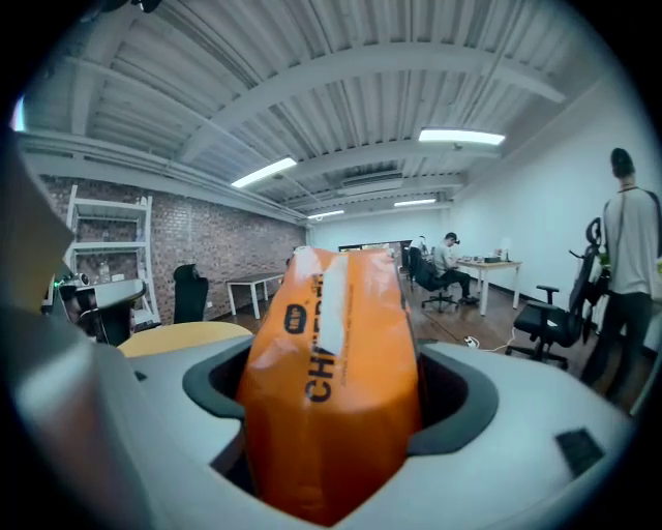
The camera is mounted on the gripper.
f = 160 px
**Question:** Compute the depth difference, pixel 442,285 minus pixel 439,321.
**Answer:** about 0.29 m

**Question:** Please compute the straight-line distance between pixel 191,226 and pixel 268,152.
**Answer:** about 1.83 m

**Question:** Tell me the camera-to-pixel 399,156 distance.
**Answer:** about 2.25 m

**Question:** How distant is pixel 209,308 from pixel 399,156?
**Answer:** about 4.32 m

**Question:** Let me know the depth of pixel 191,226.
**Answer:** about 2.20 m

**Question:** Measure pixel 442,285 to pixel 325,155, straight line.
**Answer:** about 2.97 m

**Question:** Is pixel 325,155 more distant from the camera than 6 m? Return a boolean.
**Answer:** false

